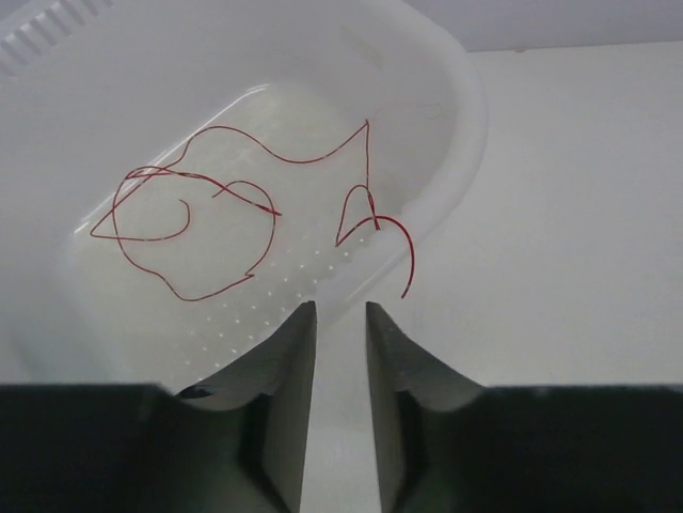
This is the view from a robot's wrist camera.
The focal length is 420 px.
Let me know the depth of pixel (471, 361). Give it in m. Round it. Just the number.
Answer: 0.33
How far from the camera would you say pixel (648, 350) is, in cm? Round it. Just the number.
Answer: 32
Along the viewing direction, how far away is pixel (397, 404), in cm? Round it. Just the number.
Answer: 7
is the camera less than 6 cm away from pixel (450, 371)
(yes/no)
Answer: no
